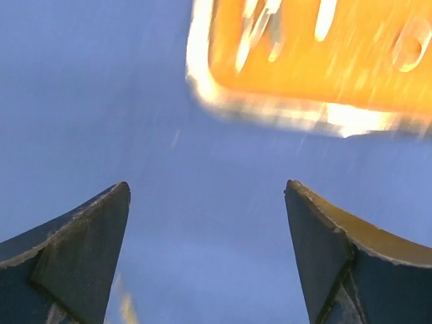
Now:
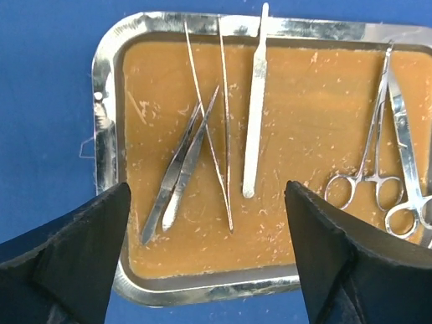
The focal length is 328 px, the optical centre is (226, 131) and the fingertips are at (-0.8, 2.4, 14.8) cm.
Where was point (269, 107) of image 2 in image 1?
out of view
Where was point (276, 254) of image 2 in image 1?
[342, 93]
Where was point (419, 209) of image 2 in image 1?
out of view
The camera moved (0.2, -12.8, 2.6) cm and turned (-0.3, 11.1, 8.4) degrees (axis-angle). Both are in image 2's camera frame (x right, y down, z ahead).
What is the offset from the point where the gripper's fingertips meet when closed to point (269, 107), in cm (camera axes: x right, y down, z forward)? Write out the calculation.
In image 1: out of view, so can't triangulate
Depth ~ 22.1 cm
Right of the camera = (x - centre x) * depth / focal length = (269 - 226) * 22.1 / 328 = 2.9 cm
Down from the camera = (y - centre y) * depth / focal length = (107 - 131) * 22.1 / 328 = -1.6 cm
Offset = (right, down, depth) - fingertips = (2.9, -1.6, 22.1) - (-0.8, 2.4, 14.8) = (3.7, -4.0, 7.3) cm
Between the fingers? no
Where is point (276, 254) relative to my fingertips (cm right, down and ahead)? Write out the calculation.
In image 1: (342, 93)
Lens distortion: small
Corrected for the turn = (342, 93) rotated by (0.3, -11.1, -8.4) degrees = (268, 82)
Parallax in y = 82 - 254 = -172 px
Pixels from centre = 82 - 131 = -49 px
Depth = (focal length * move down - pixels from centre * move ahead) / parallax = (328 * (-12.8) - (-49) * 2.6) / (-172) = (-4198.4 - (-127.4)) / (-172) = -4071 / (-172) = 23.7 cm
Right of the camera = (x - centre x) * depth / focal length = (276 - 226) * 23.7 / 328 = 3.6 cm
Down from the camera = (y - centre y) * depth / focal length = (254 - 131) * 23.7 / 328 = 8.9 cm
Offset = (right, down, depth) - fingertips = (3.6, 8.9, 23.7) - (-0.8, 2.4, 14.8) = (4.4, 6.5, 8.9) cm
Between the fingers? no
